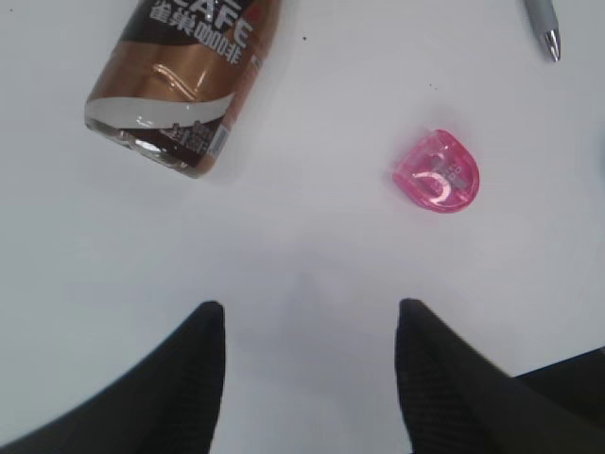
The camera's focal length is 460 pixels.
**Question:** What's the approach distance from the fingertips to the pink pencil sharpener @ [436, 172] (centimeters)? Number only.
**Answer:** 13.2

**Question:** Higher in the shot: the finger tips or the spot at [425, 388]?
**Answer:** the finger tips

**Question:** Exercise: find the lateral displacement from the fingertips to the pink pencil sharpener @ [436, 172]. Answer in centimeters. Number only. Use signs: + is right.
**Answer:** +6.6

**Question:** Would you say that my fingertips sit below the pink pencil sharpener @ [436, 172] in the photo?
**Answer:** yes

